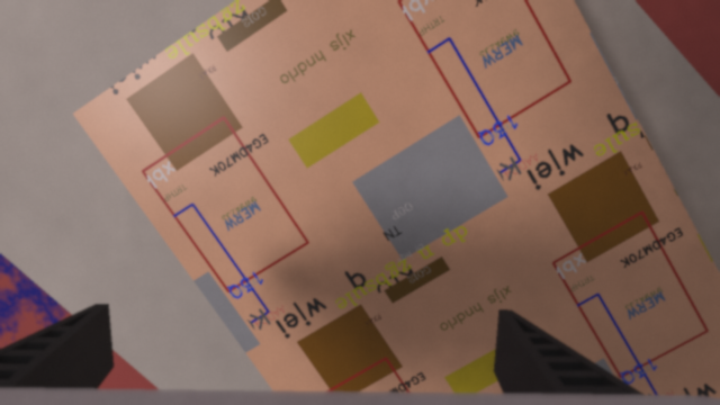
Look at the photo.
Which lies nearer to the arm's fingertips, pixel (169,367) or pixel (237,149)?
A. pixel (237,149) B. pixel (169,367)
-> A.
What movement along the gripper's own three axes takes its tips to the book?
A. left 1.3 inches, down 0.9 inches, forward 2.7 inches B. right 1.3 inches, up 0.9 inches, forward 2.7 inches C. right 1.3 inches, down 0.9 inches, forward 2.7 inches D. left 1.3 inches, up 0.9 inches, forward 2.7 inches
-> B.
Please estimate how far pixel (44,44) lies ahead of the gripper tips along its pointing axis.
A. 7.9 inches B. 4.1 inches
-> B.
In which direction and by how much should the end effector translate sideways to align with pixel (44,44)?
A. left 4.4 inches B. right 4.4 inches
-> A.
In the wrist-mounted camera's picture, how far above or below the tool's aim does pixel (44,44) appear?
A. up 3.0 inches B. down 3.0 inches
-> A.
